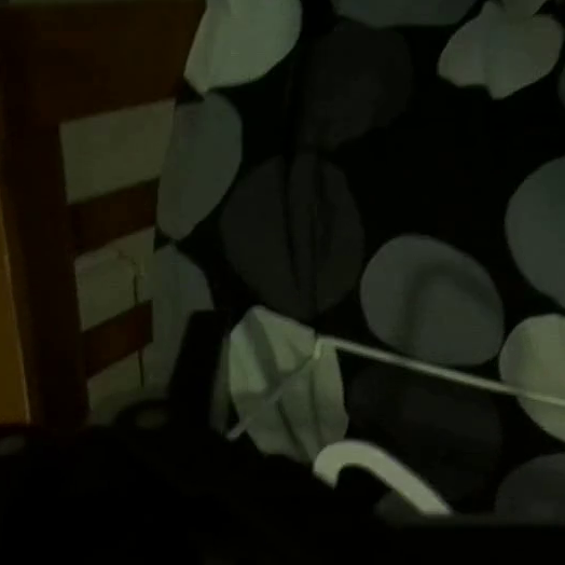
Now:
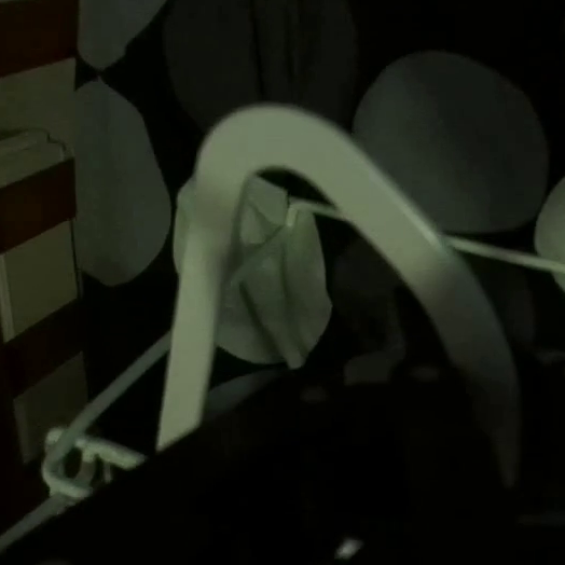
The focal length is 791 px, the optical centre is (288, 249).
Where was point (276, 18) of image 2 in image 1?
[303, 207]
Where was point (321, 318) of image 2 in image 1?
[340, 428]
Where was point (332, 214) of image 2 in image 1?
[350, 349]
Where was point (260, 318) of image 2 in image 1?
[291, 426]
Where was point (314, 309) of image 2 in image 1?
[334, 421]
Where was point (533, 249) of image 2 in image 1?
[499, 378]
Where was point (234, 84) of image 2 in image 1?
[272, 254]
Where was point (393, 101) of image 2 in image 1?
[388, 269]
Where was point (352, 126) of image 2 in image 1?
[359, 286]
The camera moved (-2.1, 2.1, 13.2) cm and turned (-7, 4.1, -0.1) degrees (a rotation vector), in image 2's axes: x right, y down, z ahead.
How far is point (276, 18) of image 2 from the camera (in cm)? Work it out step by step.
In image 1: (303, 207)
Lens distortion: small
Without the rotation = (303, 207) rotated by (7, -4.1, 0.1) degrees = (246, 109)
Parallax in y = 109 − 18 = 91 px
Pixels from centre = 109 − 249 = -140 px
Depth = (focal length × move down − pixels from centre × move ahead) ÷ parallax = (791 × 2.1 − (-140) × 13.2) ÷ 91 = (1661.1 − (-1848)) ÷ 91 = 3509.1 ÷ 91 = 38.6 cm
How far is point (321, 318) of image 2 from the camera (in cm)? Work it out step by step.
In image 1: (340, 428)
Lens distortion: small
Without the rotation = (340, 428) rotated by (7, -4.1, 0.1) degrees = (283, 328)
Parallax in x = 283 − 321 = -38 px
Pixels from centre = 283 − 288 = -5 px
Depth = (focal length × move right − pixels from centre × move ahead) ÷ parallax = (791 × (-2.1) − (-5) × 13.2) ÷ (-38) = (-1661.1 − (-66)) ÷ (-38) = -1595.1 ÷ (-38) = 42.0 cm
